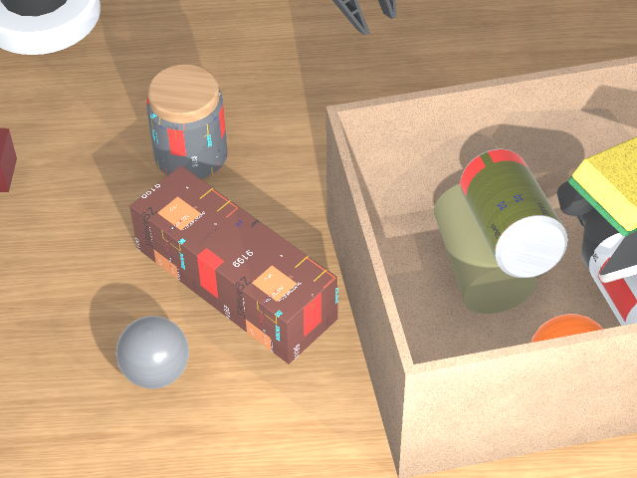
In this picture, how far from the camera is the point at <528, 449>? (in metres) 1.28 meters
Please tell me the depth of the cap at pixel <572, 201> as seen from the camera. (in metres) 1.39 meters
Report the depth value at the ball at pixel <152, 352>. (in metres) 1.28 meters
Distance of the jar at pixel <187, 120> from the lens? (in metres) 1.41 meters
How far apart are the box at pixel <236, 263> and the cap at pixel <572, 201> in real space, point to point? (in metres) 0.33 meters
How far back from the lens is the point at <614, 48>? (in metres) 1.60 meters
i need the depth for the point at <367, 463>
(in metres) 1.28 meters
